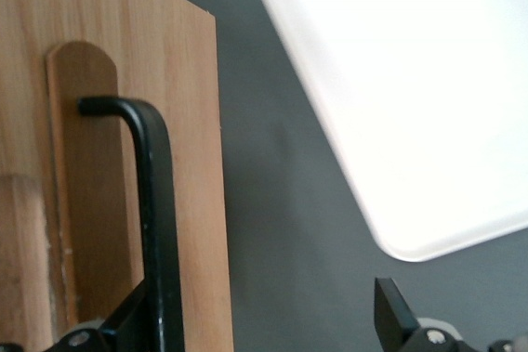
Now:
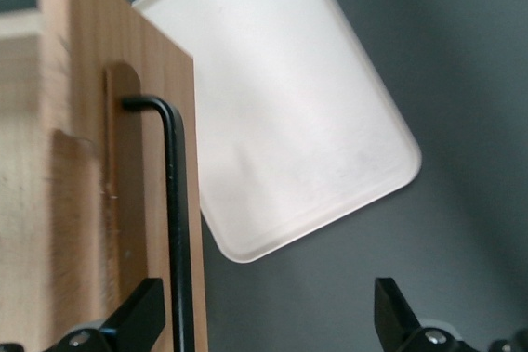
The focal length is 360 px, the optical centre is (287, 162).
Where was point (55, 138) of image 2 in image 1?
moved
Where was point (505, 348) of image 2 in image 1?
on the gripper
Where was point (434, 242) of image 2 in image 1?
out of view
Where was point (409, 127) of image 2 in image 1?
out of view
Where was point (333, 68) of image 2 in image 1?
out of view
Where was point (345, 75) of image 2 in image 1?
out of view
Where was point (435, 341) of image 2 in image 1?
on the gripper
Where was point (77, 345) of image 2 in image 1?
on the gripper
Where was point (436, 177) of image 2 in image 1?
out of view
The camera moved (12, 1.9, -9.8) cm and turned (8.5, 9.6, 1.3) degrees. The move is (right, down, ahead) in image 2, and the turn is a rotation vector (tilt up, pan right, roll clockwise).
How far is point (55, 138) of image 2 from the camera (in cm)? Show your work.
In image 1: it moved, so can't triangulate
Depth by eye ≈ 15.3 cm
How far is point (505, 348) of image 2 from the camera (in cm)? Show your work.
In image 1: it moves with the camera, so can't triangulate
Depth by eye ≈ 9.0 cm
